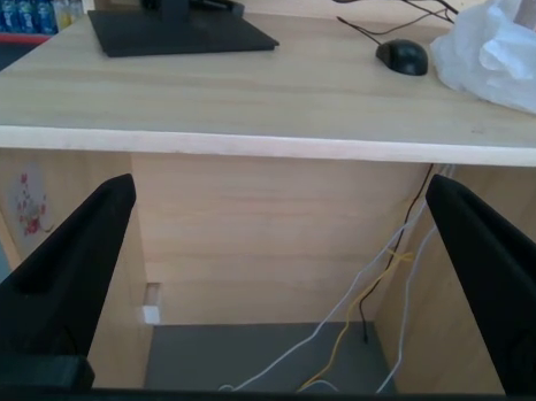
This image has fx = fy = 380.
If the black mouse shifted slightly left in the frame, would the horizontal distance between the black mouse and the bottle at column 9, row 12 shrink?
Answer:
yes
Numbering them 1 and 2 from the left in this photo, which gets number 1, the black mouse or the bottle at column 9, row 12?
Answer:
the bottle
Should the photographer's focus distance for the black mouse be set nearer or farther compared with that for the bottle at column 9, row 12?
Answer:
nearer
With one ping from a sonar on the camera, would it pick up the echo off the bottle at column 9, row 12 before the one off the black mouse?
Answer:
no
